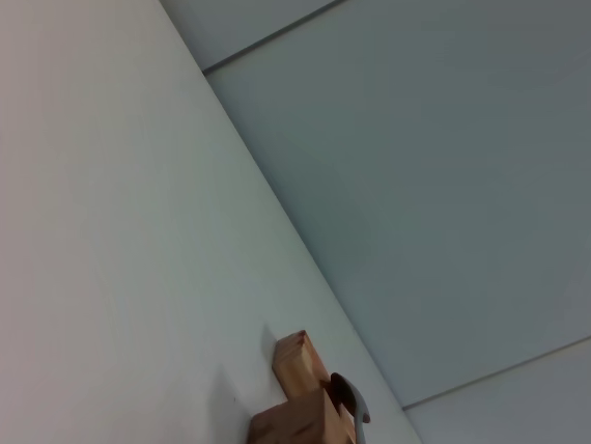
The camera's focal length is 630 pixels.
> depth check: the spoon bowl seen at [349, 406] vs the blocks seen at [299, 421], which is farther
The spoon bowl
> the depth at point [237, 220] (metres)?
About 0.335 m
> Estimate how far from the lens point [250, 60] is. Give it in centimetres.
About 43.9 cm
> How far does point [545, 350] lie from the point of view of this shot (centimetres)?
About 61.3 cm
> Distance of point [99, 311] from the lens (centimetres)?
About 15.7 cm
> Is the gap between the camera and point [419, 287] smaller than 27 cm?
No
